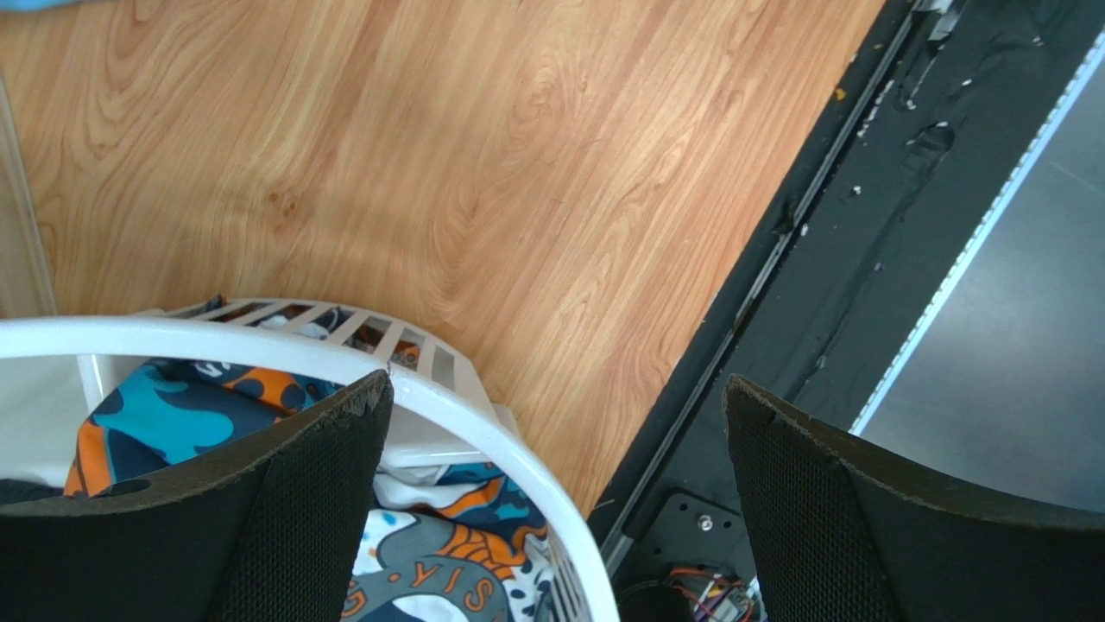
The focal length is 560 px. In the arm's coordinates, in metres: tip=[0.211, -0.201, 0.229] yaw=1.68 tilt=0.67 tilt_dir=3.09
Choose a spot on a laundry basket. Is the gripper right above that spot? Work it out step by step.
Laundry basket: pixel (261, 339)
Where the gripper would land: (518, 271)
Offset right in the picture ≈ -0.098 m
Offset up in the picture ≈ 0.000 m
Picture right, in the arm's axes = (cos(yaw), sin(yaw)) = (cos(1.68), sin(1.68)) = (-0.109, 0.994)
Picture up, in the arm's axes = (-sin(yaw), cos(yaw)) = (-0.994, -0.109)
Move = offset right × picture right + offset up × picture up = -0.098 × (-0.109, 0.994) + 0.000 × (-0.994, -0.109) = (0.011, -0.097) m
New position = tip + move = (0.211, -0.201) + (0.011, -0.097) = (0.222, -0.298) m
Distance to move = √(0.011² + (-0.097)²) = 0.098 m
Lined up (within 0.02 m)? 0.098 ≥ 0.02, so no
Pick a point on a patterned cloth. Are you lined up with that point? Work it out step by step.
Patterned cloth: pixel (182, 403)
Where the gripper would land: (518, 271)
Offset right in the picture ≈ -0.139 m
Offset up in the picture ≈ -0.031 m
Picture right, in the arm's axes = (cos(yaw), sin(yaw)) = (cos(1.68), sin(1.68)) = (-0.109, 0.994)
Picture up, in the arm's axes = (-sin(yaw), cos(yaw)) = (-0.994, -0.109)
Move = offset right × picture right + offset up × picture up = -0.139 × (-0.109, 0.994) + (-0.031) × (-0.994, -0.109) = (0.046, -0.135) m
New position = tip + move = (0.211, -0.201) + (0.046, -0.135) = (0.257, -0.336) m
Distance to move = √(0.046² + (-0.135)²) = 0.143 m
Lined up (within 0.02 m)? 0.143 ≥ 0.02, so no
